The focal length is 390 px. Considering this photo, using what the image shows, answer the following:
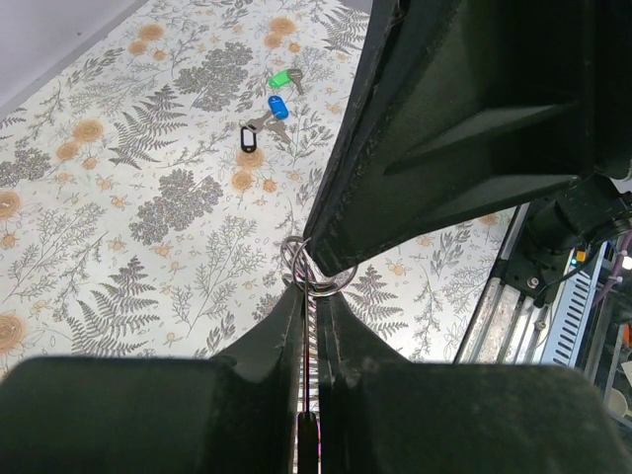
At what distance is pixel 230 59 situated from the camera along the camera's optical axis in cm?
62.4

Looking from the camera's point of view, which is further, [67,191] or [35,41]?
[35,41]

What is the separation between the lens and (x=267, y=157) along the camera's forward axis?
555mm

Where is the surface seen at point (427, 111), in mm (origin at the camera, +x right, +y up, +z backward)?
(27, 33, -96)

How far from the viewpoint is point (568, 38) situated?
84 mm

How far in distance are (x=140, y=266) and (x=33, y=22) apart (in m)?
0.40

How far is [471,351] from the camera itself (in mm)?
468

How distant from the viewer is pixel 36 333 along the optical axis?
1.431 ft

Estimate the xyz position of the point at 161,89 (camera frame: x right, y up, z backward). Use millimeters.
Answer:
(-243, 237, -589)

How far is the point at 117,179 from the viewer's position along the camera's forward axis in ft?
1.71

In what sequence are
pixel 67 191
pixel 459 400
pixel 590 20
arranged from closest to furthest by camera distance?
1. pixel 459 400
2. pixel 590 20
3. pixel 67 191

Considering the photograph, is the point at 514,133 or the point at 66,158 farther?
the point at 66,158

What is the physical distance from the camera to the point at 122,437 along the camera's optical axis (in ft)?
0.10

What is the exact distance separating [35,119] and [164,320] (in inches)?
14.43

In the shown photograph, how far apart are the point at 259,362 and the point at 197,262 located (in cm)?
43.7

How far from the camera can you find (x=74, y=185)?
513mm

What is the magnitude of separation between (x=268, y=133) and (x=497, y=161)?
49.7 cm

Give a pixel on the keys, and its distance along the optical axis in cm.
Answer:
(276,106), 58.7 cm
